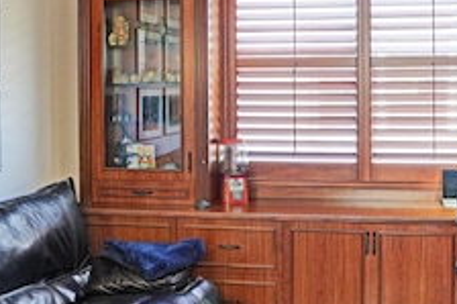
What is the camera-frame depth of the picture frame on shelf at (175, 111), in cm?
399.0
